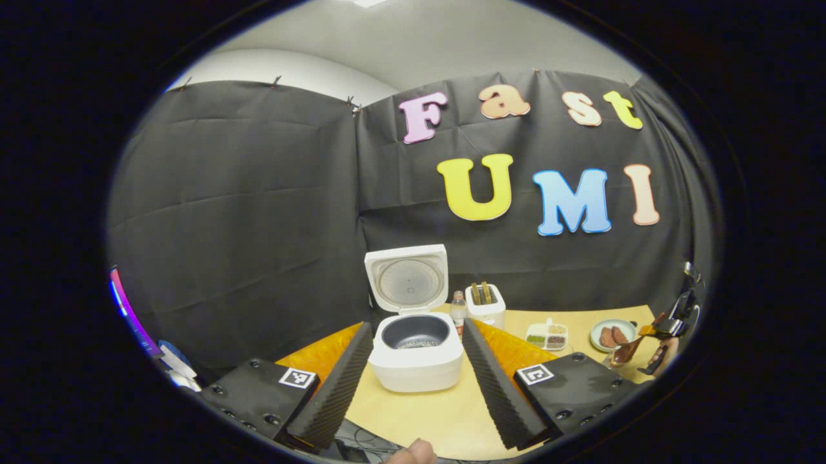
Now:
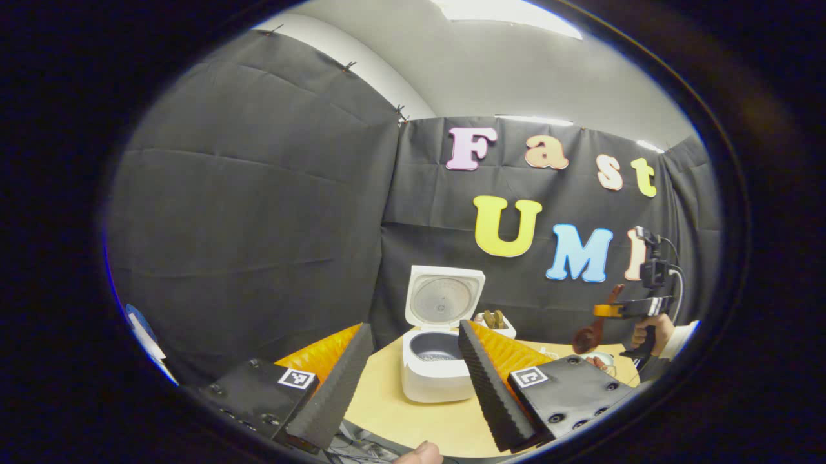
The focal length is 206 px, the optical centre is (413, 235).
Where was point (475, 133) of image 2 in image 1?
[424, 101]
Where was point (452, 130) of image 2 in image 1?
[401, 105]
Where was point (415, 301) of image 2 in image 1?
[382, 288]
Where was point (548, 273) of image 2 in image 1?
[541, 229]
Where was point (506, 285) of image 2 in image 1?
[497, 251]
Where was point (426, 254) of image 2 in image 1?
[406, 233]
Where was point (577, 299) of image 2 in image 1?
[583, 255]
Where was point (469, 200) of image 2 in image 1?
[433, 168]
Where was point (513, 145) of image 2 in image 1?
[467, 103]
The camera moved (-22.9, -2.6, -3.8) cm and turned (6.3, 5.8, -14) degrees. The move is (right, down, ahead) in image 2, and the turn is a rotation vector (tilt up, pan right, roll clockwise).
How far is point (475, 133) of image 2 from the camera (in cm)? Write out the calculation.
Match in image 1: (424, 101)
Lens distortion: too large to triangulate
Depth ≈ 112.5 cm
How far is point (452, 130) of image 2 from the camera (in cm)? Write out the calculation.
Match in image 1: (401, 105)
Lens distortion: too large to triangulate
Depth ≈ 119.7 cm
